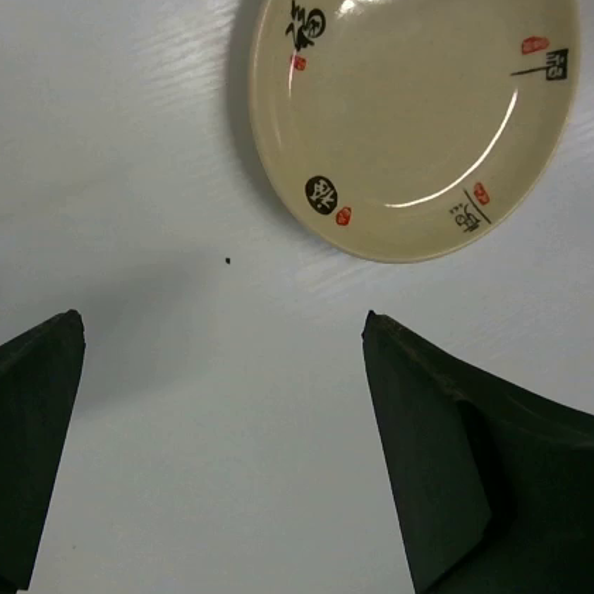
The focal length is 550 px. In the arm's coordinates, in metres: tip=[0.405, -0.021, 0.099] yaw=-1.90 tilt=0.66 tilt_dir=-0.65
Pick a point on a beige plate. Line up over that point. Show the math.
Beige plate: at (415, 59)
Where the gripper would land: (179, 253)
Gap right in the picture ≈ 0.102 m
Gap up in the picture ≈ 0.078 m
Picture right, in the arm's axes = (cos(yaw), sin(yaw)) = (cos(-1.90), sin(-1.90)) = (-0.323, -0.946)
Picture up, in the arm's axes = (-sin(yaw), cos(yaw)) = (0.946, -0.323)
Move = gap right · picture right + gap up · picture up = 0.102 · (-0.323, -0.946) + 0.078 · (0.946, -0.323) = (0.041, -0.122) m
New position = tip + move = (0.405, -0.021) + (0.041, -0.122) = (0.446, -0.143) m
Distance to move = √(0.041² + (-0.122)²) = 0.129 m
Lined up to begin with (within 0.02 m)? 0.129 ≥ 0.02, so no
